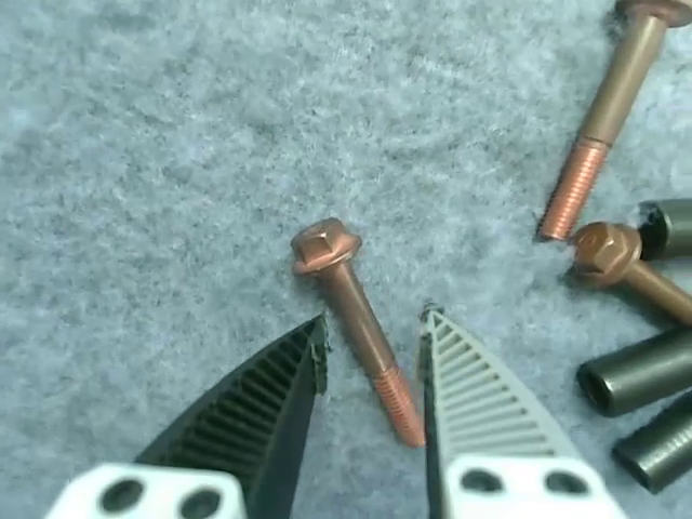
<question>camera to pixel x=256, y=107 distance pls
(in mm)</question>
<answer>About 132 mm from the camera.</answer>
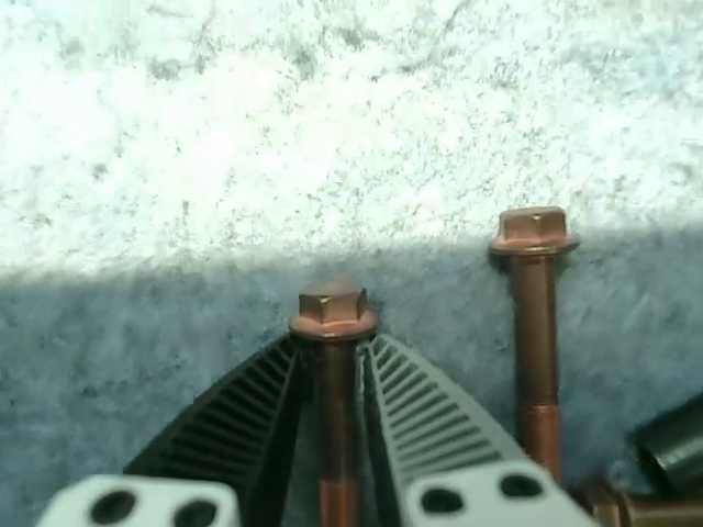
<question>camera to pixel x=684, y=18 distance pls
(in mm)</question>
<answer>About 124 mm from the camera.</answer>
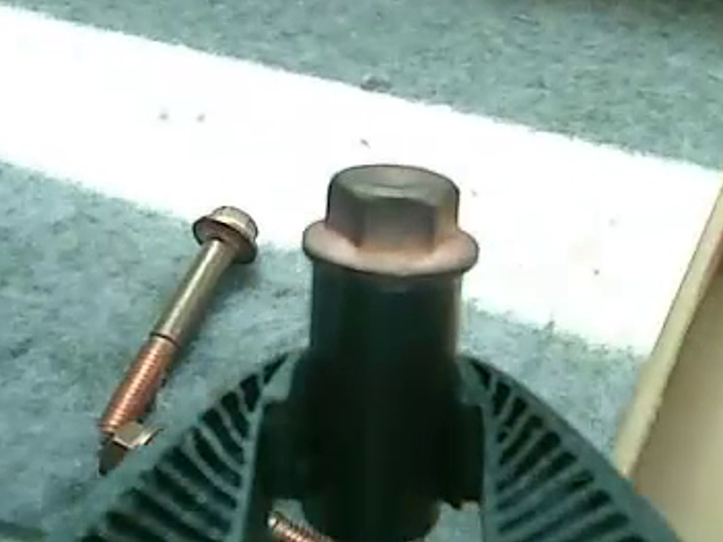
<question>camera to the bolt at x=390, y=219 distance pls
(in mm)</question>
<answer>About 108 mm from the camera.</answer>
